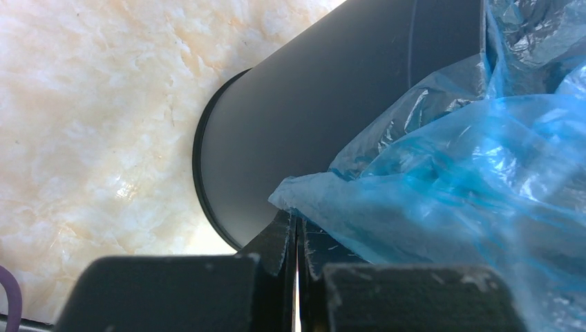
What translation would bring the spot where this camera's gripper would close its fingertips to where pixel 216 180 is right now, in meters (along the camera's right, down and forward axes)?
(-0.070, -0.007, 0.109)

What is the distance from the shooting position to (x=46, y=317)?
22.1 cm

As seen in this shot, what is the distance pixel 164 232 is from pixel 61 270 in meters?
0.08

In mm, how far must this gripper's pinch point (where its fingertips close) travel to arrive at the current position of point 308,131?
38

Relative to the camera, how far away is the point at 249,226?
0.757 ft

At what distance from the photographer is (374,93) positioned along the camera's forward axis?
126mm

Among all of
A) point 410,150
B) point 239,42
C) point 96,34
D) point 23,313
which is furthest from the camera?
point 239,42

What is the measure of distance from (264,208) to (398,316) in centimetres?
17.4

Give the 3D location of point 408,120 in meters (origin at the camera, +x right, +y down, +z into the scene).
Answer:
(0.043, -0.018, 0.115)

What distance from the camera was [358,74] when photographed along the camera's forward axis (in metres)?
0.13

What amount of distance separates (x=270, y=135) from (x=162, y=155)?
0.462ft

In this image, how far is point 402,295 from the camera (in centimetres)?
3.1

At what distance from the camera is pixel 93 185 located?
24.4 centimetres

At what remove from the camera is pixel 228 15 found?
322 millimetres

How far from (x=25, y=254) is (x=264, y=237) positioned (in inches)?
9.06

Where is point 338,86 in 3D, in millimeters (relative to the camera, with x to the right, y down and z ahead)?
(19, -37, 140)

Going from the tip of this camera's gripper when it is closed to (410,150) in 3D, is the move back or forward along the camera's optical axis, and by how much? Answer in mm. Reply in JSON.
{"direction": "back", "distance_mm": 34}

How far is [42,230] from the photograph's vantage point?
0.734 ft

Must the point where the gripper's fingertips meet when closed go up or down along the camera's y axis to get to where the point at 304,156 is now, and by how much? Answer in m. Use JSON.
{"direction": "up", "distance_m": 0.024}

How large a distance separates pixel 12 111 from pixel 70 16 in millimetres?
89

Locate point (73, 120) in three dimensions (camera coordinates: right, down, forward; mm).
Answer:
(-182, -37, 239)

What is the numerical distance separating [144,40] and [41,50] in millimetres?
77

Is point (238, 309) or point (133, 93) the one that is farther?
point (133, 93)

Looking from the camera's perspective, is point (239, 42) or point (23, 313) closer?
point (23, 313)

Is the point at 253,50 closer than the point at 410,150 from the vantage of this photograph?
No

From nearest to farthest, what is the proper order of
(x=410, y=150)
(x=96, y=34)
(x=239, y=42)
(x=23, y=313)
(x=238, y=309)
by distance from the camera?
1. (x=238, y=309)
2. (x=410, y=150)
3. (x=23, y=313)
4. (x=96, y=34)
5. (x=239, y=42)

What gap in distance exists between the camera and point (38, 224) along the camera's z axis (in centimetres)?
22.3
